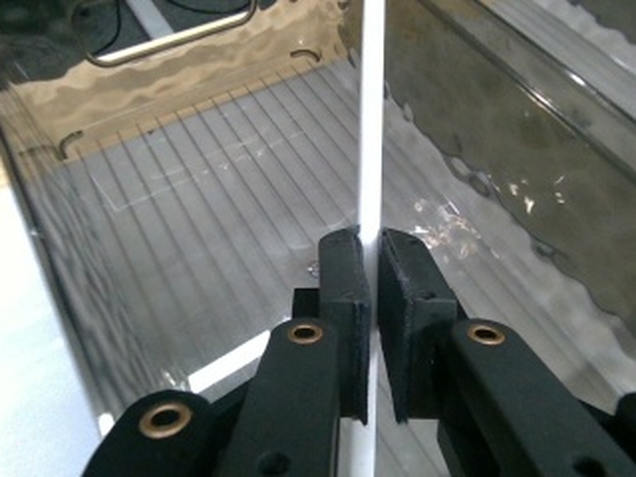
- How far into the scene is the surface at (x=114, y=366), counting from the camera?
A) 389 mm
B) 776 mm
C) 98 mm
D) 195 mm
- C
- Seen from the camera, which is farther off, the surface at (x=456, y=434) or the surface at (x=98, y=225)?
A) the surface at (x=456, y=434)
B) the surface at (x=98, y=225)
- B
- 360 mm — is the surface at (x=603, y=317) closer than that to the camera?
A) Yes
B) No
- A
